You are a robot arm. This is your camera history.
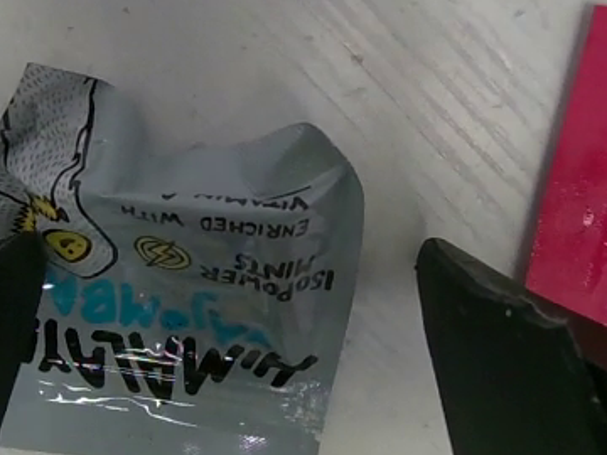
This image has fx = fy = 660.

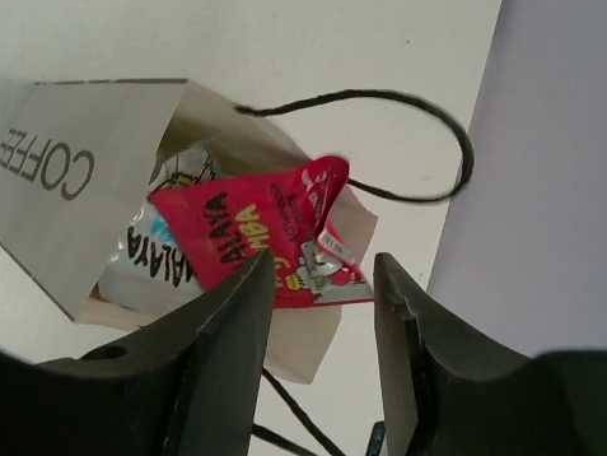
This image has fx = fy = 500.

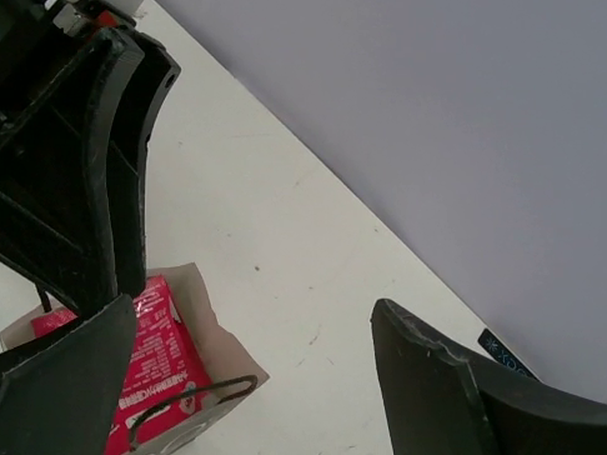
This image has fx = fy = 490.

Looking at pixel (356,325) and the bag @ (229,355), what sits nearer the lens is the bag @ (229,355).
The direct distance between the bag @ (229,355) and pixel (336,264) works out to 13.9 in.
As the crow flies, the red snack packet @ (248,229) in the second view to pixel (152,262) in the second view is 2.2 in.
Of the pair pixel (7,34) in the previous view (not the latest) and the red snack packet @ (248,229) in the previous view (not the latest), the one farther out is pixel (7,34) in the previous view (not the latest).
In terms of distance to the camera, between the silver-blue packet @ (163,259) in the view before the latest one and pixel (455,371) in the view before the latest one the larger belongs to the silver-blue packet @ (163,259) in the view before the latest one.
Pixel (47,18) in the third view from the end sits 5.1 in from the camera.
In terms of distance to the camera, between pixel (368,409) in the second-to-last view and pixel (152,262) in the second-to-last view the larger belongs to pixel (368,409) in the second-to-last view.
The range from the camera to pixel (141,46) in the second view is 15.2 in.
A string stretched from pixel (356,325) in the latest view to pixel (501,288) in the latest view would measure 8.5 in.
